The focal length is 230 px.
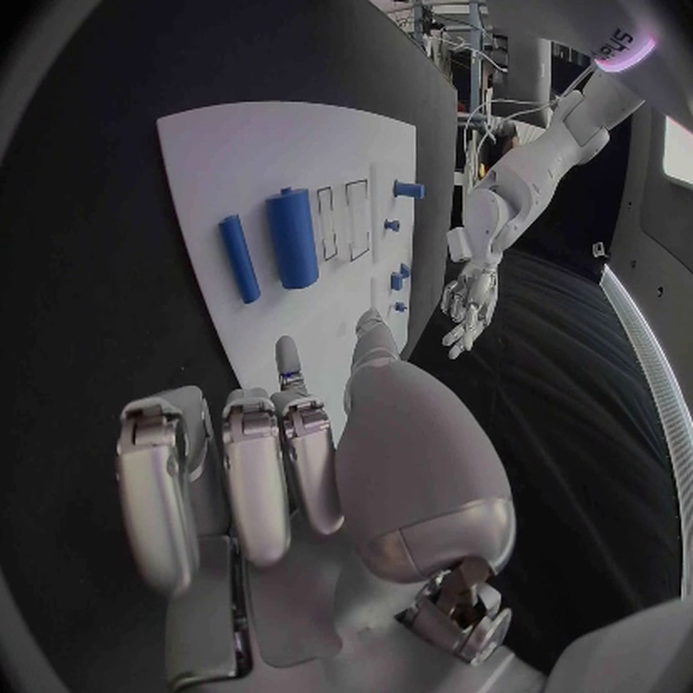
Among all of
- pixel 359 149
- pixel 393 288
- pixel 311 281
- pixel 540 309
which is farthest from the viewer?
pixel 540 309

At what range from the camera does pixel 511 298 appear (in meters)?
1.343

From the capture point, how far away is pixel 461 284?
1.409 feet

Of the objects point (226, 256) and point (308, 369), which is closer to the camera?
point (226, 256)

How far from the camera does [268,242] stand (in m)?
0.168

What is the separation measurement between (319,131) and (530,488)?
0.920m

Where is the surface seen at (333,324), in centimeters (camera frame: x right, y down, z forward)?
(-1.6, -2.1, 26.4)

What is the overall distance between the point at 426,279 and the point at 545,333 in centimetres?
115.1

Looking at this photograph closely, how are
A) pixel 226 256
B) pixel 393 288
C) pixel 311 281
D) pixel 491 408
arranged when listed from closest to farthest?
pixel 226 256 < pixel 311 281 < pixel 393 288 < pixel 491 408

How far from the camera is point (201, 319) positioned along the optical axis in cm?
13.9

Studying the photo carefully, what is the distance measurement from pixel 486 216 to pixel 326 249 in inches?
11.58

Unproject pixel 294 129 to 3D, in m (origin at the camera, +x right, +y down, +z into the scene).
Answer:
(-0.044, -0.147, 0.155)

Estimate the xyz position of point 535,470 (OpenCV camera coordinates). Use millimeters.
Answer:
(676, 343, 576)

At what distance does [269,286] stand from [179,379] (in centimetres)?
9.2

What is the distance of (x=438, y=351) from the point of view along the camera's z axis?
989 millimetres

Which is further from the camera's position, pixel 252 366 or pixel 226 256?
pixel 252 366

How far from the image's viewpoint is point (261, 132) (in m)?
0.134

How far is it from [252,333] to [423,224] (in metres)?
0.427

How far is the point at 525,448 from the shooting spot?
0.637 metres

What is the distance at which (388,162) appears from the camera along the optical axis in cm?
27.4

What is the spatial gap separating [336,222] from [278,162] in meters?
0.077

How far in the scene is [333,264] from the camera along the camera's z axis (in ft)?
0.798
